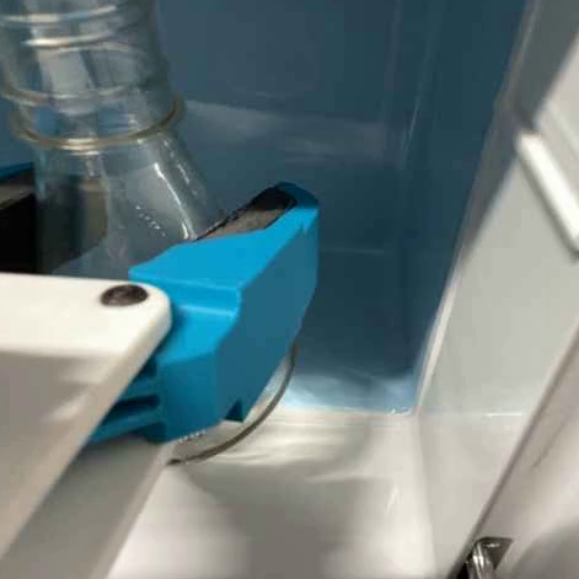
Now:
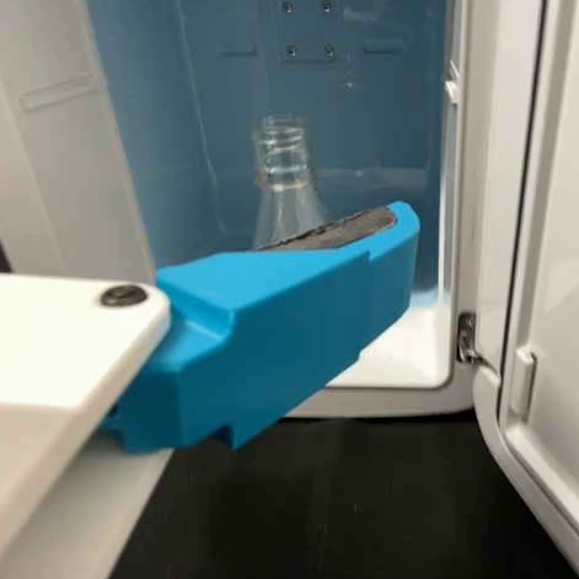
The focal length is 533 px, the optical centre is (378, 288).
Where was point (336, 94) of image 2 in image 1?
[270, 42]
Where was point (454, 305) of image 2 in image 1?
[476, 528]
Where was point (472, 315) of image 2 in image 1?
[506, 540]
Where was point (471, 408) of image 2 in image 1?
out of view
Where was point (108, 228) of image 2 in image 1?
out of view
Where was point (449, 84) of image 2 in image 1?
[534, 152]
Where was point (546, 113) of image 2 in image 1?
out of view
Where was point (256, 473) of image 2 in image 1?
out of view
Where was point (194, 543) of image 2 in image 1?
out of view
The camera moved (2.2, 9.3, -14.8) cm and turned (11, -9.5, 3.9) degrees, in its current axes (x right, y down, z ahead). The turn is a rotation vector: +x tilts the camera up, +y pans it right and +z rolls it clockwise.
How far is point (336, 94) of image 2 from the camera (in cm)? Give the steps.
Match in image 1: (270, 42)
Lens distortion: small
Without the rotation = (270, 42) rotated by (-11, 9.5, -3.9) degrees = (352, 165)
Disparity in y = 165 - 94 = 71 px
Pixels from centre = 165 - 288 = -123 px
Depth = (focal length * move down - pixels from centre * move ahead) / disparity = (533 * 9.3 - (-123) * (-14.8)) / 71 = (4956.9 - 1820.4) / 71 = 3136.5 / 71 = 44.2 cm
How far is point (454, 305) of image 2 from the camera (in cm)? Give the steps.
Match in image 1: (476, 528)
Lens distortion: small
Without the rotation = (476, 528) rotated by (-11, 9.5, -3.9) degrees = (613, 670)
Disparity in y = 670 - 305 = 365 px
Pixels from centre = 670 - 288 = 382 px
Depth = (focal length * move down - pixels from centre * move ahead) / disparity = (533 * 9.3 - 382 * (-14.8)) / 365 = (4956.9 - (-5653.6)) / 365 = 10610.5 / 365 = 29.1 cm
